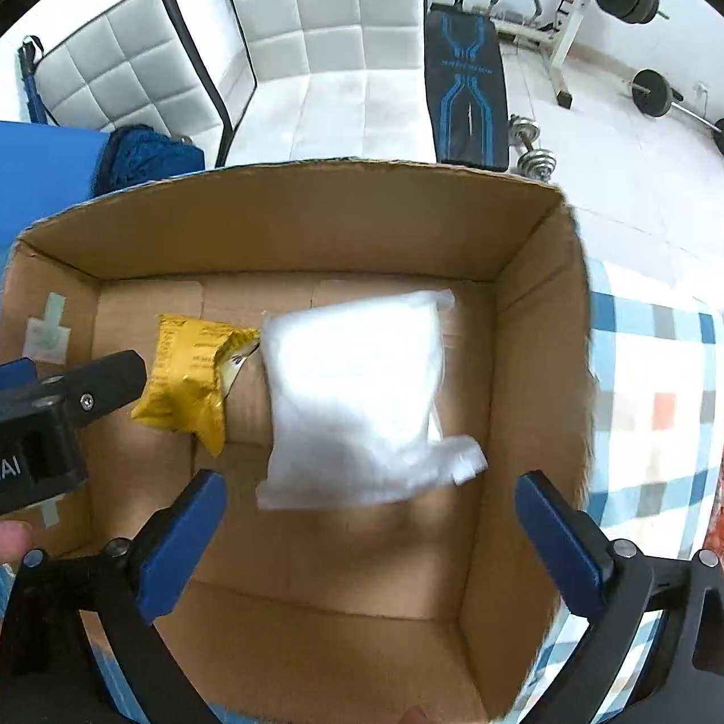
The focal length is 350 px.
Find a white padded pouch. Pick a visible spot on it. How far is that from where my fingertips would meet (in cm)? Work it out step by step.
Where the fingertips would meet: pixel (372, 468), depth: about 12.9 cm
White padded pouch: pixel (356, 408), depth: about 16.1 cm
Forward = object depth - fingertip depth = 16.1 - 12.9 = 3.2 cm
Right of the fingertips: about -0.7 cm
Down from the fingertips: about -2.0 cm
Total distance = sqrt(forward^2 + right^2 + down^2) = sqrt(3.2^2 + (-0.7)^2 + (-2.0)^2) = 3.8 cm
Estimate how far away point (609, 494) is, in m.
0.202
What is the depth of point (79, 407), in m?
0.076
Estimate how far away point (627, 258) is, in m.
0.928
